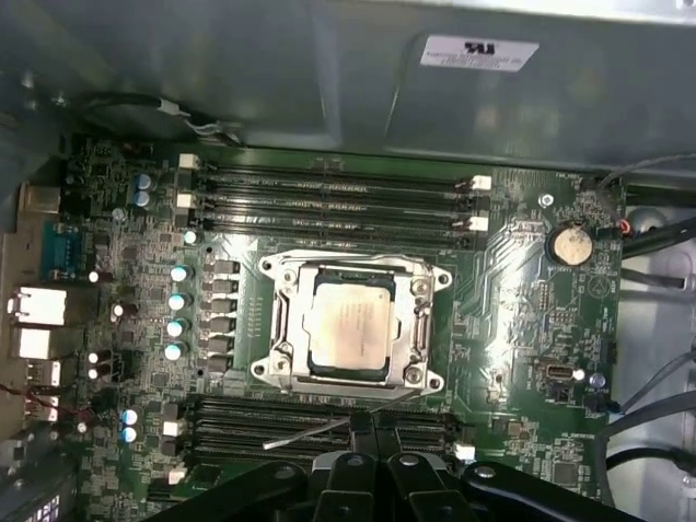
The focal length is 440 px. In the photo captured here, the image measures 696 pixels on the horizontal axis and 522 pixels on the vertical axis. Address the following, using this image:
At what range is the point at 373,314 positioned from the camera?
0.224 m

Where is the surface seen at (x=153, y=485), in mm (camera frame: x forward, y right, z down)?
(224, -102, 118)

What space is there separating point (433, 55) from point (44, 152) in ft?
0.538

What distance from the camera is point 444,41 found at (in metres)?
0.119

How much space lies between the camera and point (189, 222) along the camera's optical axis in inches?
8.52

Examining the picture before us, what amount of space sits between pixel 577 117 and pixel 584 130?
18 millimetres

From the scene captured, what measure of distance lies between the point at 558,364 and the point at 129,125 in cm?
24.6

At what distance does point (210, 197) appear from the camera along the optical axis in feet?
0.750

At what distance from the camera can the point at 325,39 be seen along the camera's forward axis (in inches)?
4.91

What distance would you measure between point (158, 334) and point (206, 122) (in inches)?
4.49

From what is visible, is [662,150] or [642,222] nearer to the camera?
[662,150]

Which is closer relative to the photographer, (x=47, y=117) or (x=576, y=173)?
(x=47, y=117)

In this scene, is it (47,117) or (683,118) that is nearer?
(683,118)

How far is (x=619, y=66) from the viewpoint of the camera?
125 millimetres

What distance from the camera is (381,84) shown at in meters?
0.149

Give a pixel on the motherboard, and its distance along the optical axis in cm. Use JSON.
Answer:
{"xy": [523, 282], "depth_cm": 23.3}

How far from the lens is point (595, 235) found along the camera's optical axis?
9.18 inches

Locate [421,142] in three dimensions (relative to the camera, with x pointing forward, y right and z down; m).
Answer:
(0.212, 0.036, -0.057)
